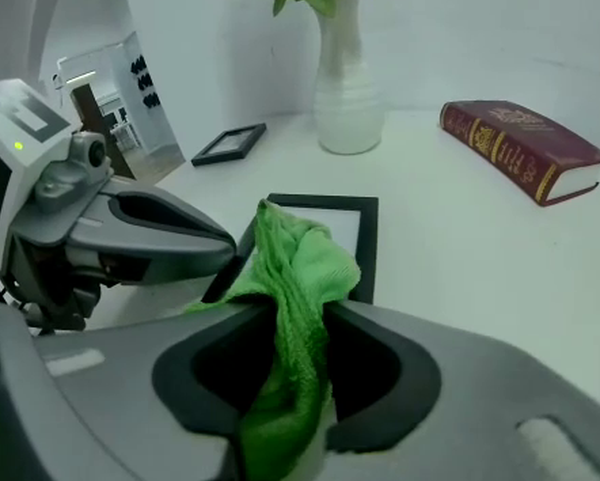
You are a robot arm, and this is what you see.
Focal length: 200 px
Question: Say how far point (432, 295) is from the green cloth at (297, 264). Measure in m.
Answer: 0.09 m

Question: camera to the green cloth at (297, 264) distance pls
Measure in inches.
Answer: 4 in

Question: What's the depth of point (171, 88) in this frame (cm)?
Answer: 52 cm

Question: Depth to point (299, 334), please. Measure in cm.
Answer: 10 cm

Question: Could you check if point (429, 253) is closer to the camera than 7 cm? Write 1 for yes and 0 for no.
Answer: 0

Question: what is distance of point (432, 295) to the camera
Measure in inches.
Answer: 5 in

